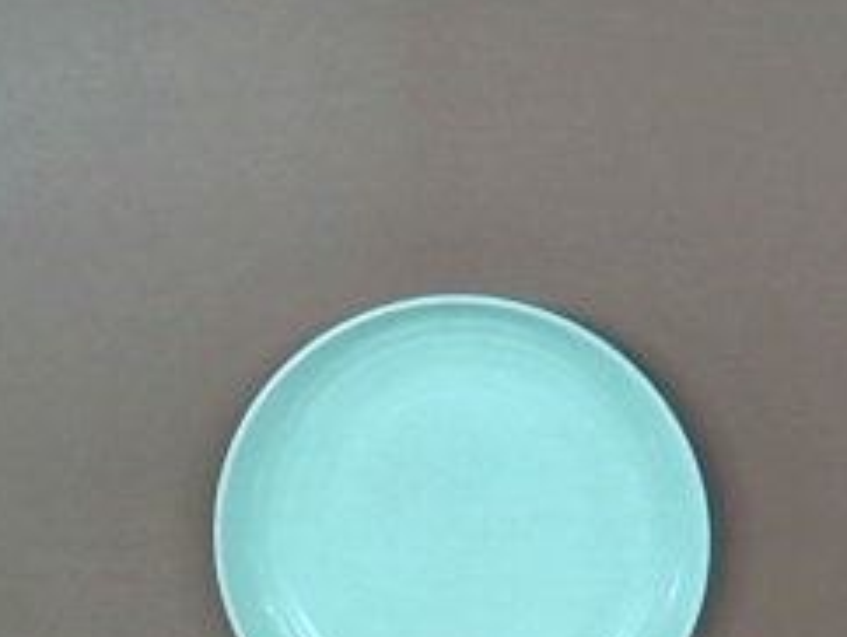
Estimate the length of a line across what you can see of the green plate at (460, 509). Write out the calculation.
Real span ≈ 19.7 cm
Opposite edges: (218, 539), (708, 539)
Span in the image = 708 - 218 = 490 px
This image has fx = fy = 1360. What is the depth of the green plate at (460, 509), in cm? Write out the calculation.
Depth = focal length × real span / span in the image = 1360 × 19.7 / 490 = 54.7 cm
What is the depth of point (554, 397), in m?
0.549
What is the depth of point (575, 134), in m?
0.543
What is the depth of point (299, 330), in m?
0.556
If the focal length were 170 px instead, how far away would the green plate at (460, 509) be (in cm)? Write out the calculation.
Depth = focal length × real span / span in the image = 170 × 19.7 / 490 = 6.8 cm
